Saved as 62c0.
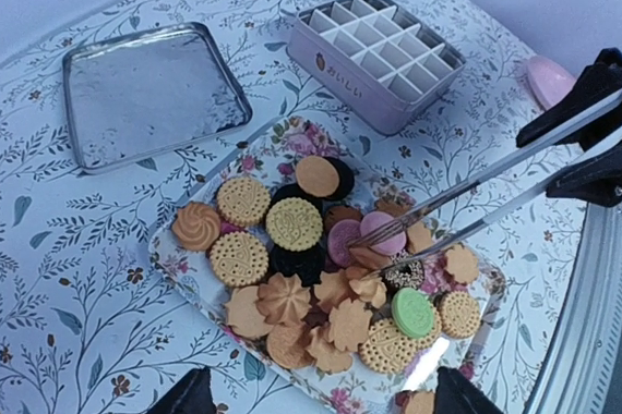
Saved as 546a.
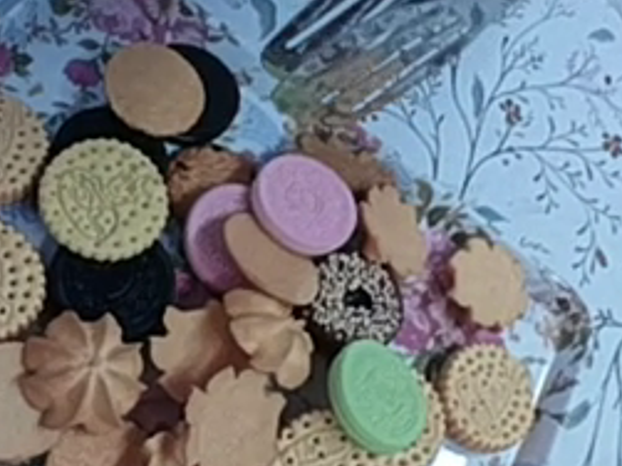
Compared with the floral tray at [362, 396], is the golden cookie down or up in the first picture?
up

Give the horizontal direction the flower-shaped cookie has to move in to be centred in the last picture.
right

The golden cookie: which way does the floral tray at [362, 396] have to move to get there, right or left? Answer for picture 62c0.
left

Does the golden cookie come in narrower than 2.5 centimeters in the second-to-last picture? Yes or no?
no

